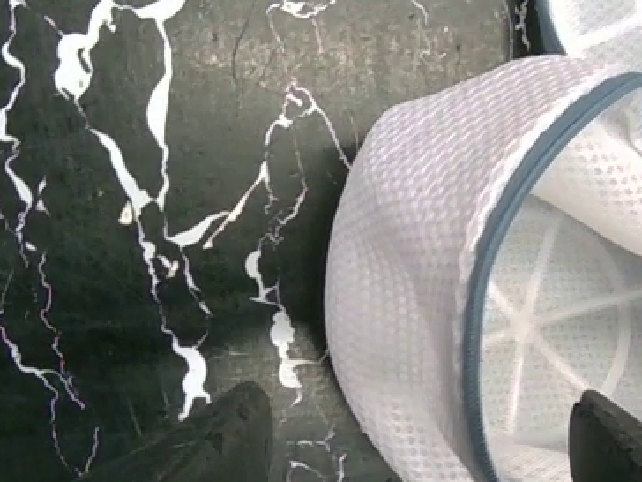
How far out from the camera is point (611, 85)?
179 mm

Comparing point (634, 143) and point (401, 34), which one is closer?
point (634, 143)

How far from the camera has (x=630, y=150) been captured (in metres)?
0.213

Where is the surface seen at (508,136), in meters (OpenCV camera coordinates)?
(0.044, -0.024, 0.176)

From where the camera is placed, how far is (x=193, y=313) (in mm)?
275

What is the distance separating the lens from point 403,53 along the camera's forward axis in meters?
0.280

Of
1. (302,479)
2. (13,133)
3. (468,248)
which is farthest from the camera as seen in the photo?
(302,479)

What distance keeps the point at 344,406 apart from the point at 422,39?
0.138 meters

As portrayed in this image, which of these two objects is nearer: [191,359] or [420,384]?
[420,384]

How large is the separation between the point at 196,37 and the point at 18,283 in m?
0.100

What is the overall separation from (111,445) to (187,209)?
0.285 feet

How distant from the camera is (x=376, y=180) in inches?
8.12

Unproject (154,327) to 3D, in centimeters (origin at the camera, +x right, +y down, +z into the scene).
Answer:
(-5.7, 3.1, 27.3)

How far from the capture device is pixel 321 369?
0.930 feet

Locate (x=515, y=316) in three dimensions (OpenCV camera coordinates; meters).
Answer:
(0.076, 0.029, 0.289)

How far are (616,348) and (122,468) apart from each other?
245 mm

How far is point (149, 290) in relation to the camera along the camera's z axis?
0.894 feet

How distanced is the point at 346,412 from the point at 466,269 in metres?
0.139

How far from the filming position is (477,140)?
0.183m

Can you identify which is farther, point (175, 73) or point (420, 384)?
point (175, 73)

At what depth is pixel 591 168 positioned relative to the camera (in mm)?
211

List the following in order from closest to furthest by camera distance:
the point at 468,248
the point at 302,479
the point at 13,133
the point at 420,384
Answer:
1. the point at 468,248
2. the point at 420,384
3. the point at 13,133
4. the point at 302,479

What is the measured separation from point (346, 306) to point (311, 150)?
0.240ft
